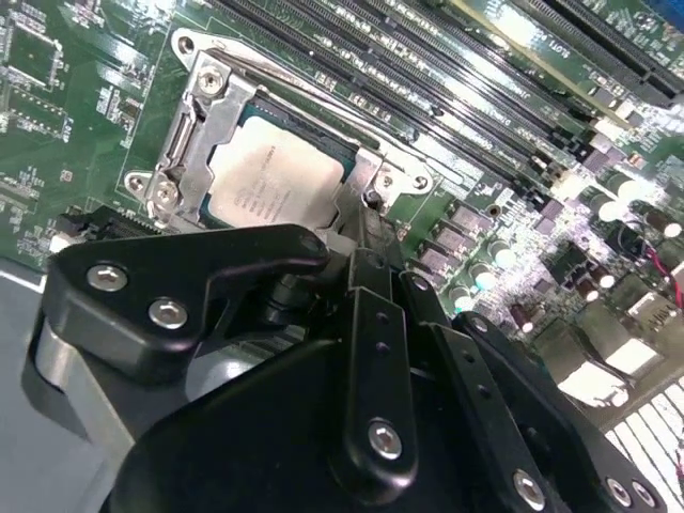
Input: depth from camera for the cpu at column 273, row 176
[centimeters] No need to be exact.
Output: 15 centimeters
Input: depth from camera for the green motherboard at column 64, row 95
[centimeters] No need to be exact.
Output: 15 centimeters
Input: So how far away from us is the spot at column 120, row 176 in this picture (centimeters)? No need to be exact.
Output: 16 centimeters
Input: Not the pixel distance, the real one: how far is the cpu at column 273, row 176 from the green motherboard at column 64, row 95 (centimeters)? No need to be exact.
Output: 8 centimeters
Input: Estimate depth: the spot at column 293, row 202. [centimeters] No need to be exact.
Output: 16 centimeters
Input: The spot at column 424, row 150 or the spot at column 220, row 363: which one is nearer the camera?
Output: the spot at column 424, row 150
